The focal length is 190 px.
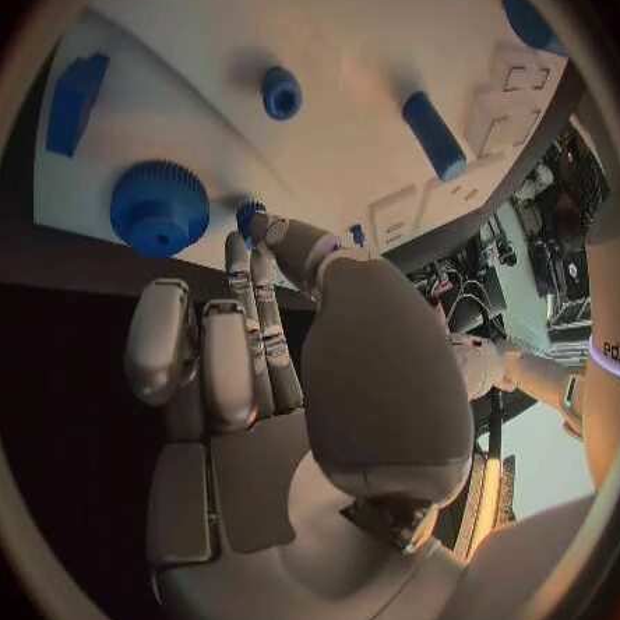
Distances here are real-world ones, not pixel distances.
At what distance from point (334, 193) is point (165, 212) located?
0.117 m

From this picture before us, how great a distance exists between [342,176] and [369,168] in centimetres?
2.0

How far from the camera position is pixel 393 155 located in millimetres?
106

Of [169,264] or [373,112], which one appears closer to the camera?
[373,112]

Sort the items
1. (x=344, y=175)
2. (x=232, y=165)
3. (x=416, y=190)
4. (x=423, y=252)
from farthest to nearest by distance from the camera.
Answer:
(x=423, y=252)
(x=416, y=190)
(x=344, y=175)
(x=232, y=165)

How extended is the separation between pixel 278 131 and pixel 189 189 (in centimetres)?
5.3

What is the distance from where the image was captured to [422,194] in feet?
0.547

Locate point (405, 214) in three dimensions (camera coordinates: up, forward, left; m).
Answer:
(0.087, 0.189, -0.110)

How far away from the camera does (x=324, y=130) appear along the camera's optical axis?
78mm

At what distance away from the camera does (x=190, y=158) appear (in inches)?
2.85

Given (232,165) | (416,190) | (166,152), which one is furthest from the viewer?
(416,190)

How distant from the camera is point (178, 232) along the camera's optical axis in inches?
3.50

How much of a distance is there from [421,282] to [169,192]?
1686 millimetres

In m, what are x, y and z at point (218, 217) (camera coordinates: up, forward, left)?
(0.054, 0.120, 0.066)

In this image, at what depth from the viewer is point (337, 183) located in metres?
0.125

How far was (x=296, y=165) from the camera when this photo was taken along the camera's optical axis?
0.097 m

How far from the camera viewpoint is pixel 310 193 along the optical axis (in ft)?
0.423

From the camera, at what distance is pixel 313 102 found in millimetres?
63

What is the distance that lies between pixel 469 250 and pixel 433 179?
0.598 meters

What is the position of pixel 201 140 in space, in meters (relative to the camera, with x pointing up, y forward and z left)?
(0.065, 0.067, 0.052)

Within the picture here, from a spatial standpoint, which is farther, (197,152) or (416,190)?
(416,190)

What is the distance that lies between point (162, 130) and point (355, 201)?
0.149 metres

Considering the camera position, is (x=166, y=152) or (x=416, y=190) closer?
(x=166, y=152)
